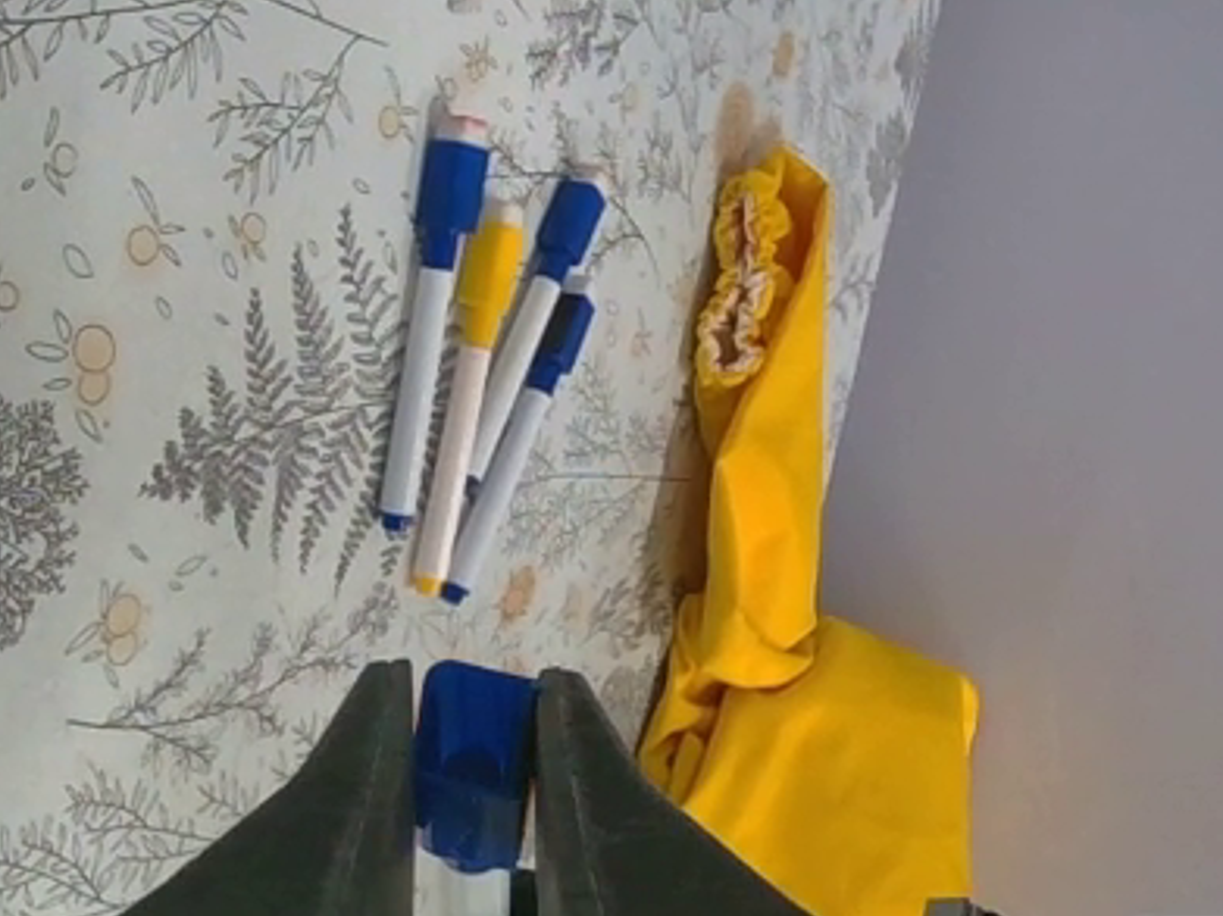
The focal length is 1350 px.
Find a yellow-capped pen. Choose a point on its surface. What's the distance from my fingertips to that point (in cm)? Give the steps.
Where the fingertips would meet: at (484, 693), depth ≈ 14.9 cm
Yellow-capped pen: at (492, 261), depth ≈ 37.6 cm
Ahead = object depth − fingertip depth = 37.6 − 14.9 = 22.7 cm
Right of the fingertips ≈ -0.1 cm
Down from the fingertips ≈ -9.2 cm
Straight-line distance = √(ahead² + right² + down²) = √(22.7² + (-0.1)² + (-9.2)²) = 24.5 cm
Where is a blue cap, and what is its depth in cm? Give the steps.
Location: (473, 726)
Edges: (467, 870), (476, 667)
Size in pixels = √((476 − 467)² + (870 − 667)²) = 203 px
Real size ≈ 2.0 cm
Distance from the camera = focal length × real size ÷ size in pixels = 1350 × 2.0 ÷ 203 = 13.3 cm
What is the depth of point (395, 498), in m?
0.37
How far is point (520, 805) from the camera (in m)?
0.13
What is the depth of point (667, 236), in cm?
49.3
